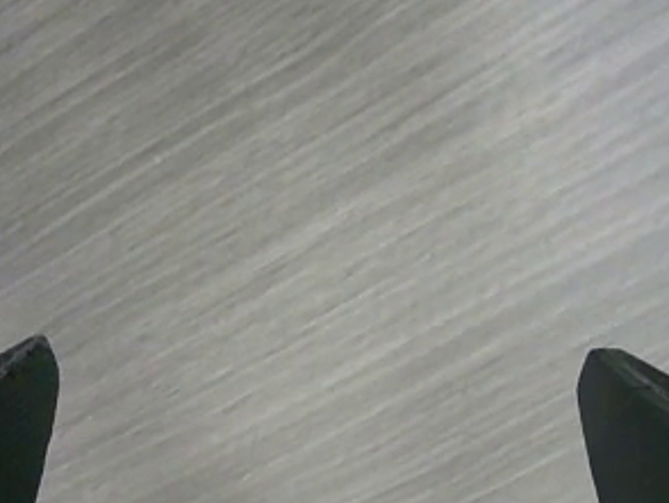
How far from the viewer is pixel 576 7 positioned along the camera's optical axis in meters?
0.247

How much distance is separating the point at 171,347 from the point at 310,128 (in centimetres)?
8.8

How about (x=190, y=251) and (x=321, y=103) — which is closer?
(x=321, y=103)

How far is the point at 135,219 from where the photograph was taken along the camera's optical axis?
277mm

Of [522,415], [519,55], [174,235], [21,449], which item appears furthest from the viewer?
[522,415]

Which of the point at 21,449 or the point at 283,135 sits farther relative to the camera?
the point at 283,135

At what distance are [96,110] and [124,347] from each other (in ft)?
0.263

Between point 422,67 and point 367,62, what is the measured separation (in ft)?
0.051

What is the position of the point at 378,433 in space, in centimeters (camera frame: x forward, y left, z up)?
(30.8, -1.5, -6.3)

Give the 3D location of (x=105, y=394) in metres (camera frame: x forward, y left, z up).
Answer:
(0.304, 0.078, -0.049)

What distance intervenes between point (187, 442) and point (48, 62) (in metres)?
0.136

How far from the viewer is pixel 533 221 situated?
273 millimetres

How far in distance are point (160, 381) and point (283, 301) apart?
5.2cm

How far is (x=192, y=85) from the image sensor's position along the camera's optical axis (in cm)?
25.9

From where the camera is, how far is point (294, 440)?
310 mm

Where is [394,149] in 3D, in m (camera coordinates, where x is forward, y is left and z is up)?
(0.265, -0.018, 0.030)

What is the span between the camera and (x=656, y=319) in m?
0.287

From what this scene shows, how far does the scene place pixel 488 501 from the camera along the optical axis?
1.047 feet

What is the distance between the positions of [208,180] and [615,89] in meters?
0.123

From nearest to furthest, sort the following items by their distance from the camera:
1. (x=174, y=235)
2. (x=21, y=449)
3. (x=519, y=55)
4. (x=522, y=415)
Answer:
(x=21, y=449)
(x=519, y=55)
(x=174, y=235)
(x=522, y=415)

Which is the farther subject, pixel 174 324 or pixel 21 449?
pixel 174 324

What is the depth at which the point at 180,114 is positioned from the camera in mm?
263

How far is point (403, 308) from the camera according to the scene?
0.287m
